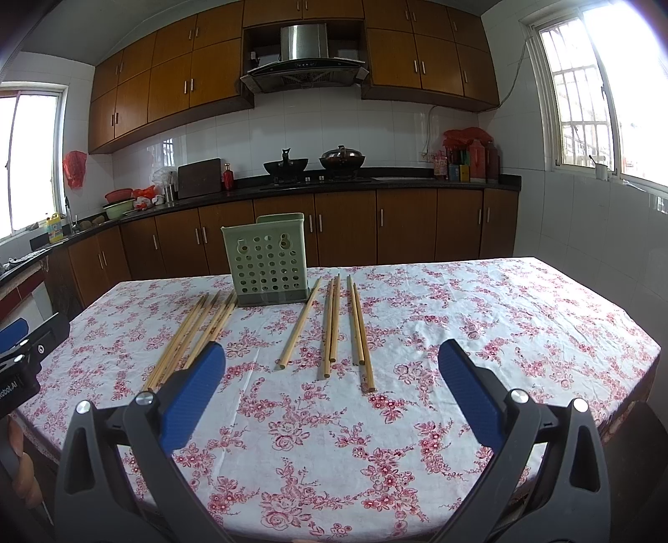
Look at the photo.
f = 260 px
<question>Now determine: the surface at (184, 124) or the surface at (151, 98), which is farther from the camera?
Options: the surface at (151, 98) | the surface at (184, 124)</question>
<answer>the surface at (184, 124)</answer>
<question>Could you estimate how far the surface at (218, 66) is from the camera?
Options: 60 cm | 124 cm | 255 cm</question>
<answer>124 cm</answer>
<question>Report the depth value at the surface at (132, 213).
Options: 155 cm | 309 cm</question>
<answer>155 cm</answer>
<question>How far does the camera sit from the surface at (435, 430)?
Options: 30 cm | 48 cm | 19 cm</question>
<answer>19 cm</answer>
